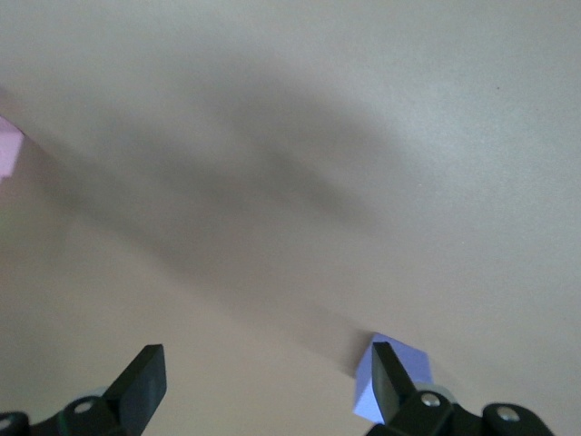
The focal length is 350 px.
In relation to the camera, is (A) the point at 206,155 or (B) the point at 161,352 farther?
(A) the point at 206,155

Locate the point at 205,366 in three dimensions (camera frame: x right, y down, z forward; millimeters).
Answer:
(-113, 191, 453)

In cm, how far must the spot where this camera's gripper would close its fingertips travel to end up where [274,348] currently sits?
27.6

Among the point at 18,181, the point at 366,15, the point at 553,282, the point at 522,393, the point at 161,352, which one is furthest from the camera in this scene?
the point at 18,181

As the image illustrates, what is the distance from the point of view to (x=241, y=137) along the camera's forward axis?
36.4 cm

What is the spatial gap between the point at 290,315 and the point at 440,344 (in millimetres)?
167

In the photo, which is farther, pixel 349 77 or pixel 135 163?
pixel 135 163

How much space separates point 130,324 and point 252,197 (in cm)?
25.3

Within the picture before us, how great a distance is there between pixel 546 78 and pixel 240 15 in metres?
0.278

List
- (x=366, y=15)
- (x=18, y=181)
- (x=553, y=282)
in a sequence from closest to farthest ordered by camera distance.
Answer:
(x=366, y=15) → (x=553, y=282) → (x=18, y=181)

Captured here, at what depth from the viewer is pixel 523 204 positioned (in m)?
0.321

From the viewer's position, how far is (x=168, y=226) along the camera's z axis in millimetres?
411

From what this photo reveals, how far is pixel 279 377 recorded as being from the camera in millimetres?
432

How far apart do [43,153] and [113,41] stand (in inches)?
6.62

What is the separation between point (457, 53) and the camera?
302 millimetres

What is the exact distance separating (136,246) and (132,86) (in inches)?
7.28

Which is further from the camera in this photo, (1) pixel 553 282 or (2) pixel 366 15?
(1) pixel 553 282

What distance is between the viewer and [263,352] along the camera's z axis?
1.403ft

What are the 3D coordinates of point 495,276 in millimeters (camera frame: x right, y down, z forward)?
(200, 56, 343)

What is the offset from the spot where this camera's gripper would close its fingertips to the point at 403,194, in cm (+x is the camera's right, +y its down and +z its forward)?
(11.9, -8.4, 17.9)

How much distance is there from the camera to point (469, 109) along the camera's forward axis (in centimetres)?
31.1

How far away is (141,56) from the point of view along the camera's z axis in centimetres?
36.5

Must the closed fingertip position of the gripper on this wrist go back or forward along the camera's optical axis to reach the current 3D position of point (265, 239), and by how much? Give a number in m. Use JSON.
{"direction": "forward", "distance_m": 0.224}

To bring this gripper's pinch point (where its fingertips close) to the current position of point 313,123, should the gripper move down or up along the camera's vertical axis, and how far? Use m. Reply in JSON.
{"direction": "up", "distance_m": 0.153}

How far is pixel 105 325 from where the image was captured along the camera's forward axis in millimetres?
473

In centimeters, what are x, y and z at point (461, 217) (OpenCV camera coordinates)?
(16.3, -0.2, 33.7)

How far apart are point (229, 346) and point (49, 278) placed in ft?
0.874
